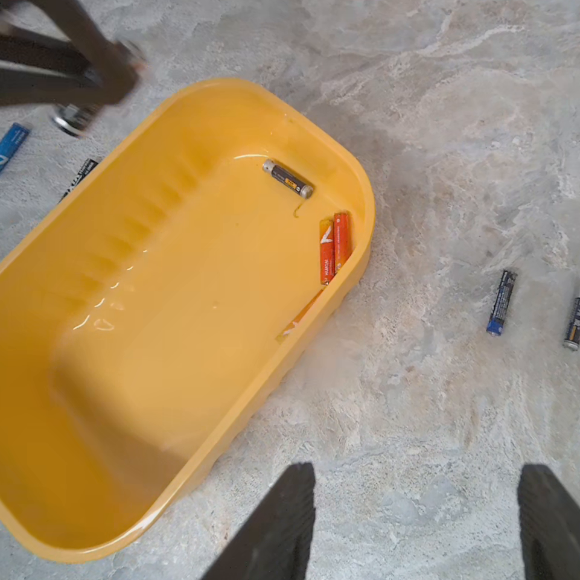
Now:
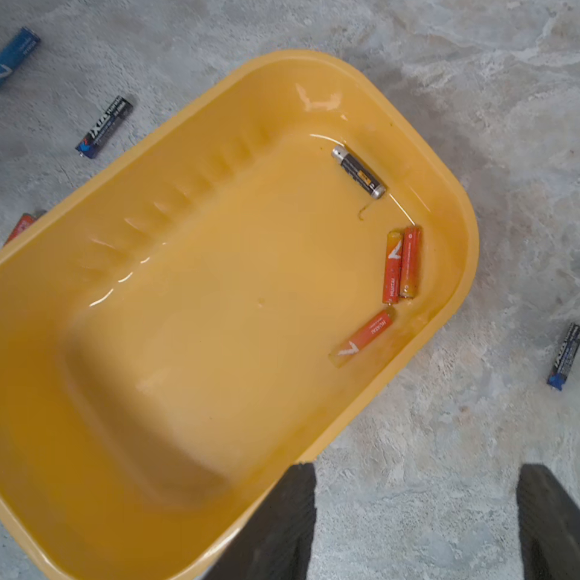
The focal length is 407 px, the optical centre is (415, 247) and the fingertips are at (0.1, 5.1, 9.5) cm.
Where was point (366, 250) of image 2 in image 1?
[303, 241]
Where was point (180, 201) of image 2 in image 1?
[138, 230]
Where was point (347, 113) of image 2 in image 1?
[267, 128]
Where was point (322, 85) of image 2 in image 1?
[240, 107]
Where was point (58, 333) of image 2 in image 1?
[49, 358]
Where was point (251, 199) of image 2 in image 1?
[200, 218]
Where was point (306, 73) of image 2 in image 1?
[221, 99]
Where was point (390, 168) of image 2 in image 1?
[315, 169]
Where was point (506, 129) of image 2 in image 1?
[418, 115]
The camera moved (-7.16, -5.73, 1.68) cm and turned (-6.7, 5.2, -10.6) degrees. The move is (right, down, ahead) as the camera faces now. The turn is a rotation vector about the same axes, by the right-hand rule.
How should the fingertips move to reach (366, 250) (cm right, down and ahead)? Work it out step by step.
Same point in image 1: (303, 241)
Lens distortion: small
With the camera's turn undone = (303, 241) rotated by (6.7, -5.2, 10.6) degrees = (268, 167)
Parallax in x = 268 - 366 = -98 px
Pixels from centre = 268 - 415 = -147 px
Depth = (focal length * move right - pixels from centre * move ahead) / parallax = (407 * (-7.16) - (-147) * 1.68) / (-98) = (-2914.12 - (-246.96)) / (-98) = -2667.16 / (-98) = 27.2 cm
Right of the camera = (x - centre x) * depth / focal length = (366 - 415) * 27.2 / 407 = -3.3 cm
Down from the camera = (y - centre y) * depth / focal length = (250 - 247) * 27.2 / 407 = 0.2 cm
From the fingertips = (right, down, depth) - fingertips = (-3.3, 0.2, 27.2) - (0.1, 5.1, 9.5) = (-3.4, -4.9, 17.7) cm
Between the fingers? no
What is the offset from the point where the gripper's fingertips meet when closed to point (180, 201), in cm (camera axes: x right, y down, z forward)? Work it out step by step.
Same point in image 1: (138, 230)
Lens distortion: small
With the camera's turn undone = (138, 230) rotated by (6.7, -5.2, 10.6) degrees = (87, 120)
Parallax in x = 87 - 180 = -93 px
Pixels from centre = 87 - 415 = -328 px
Depth = (focal length * move right - pixels from centre * move ahead) / parallax = (407 * (-7.16) - (-328) * 1.68) / (-93) = (-2914.12 - (-551.04)) / (-93) = -2363.08 / (-93) = 25.4 cm
Right of the camera ≈ -14.7 cm
Down from the camera ≈ -2.7 cm
From the fingertips = (right, down, depth) - fingertips = (-14.7, -2.7, 25.4) - (0.1, 5.1, 9.5) = (-14.8, -7.8, 15.9) cm
Between the fingers? no
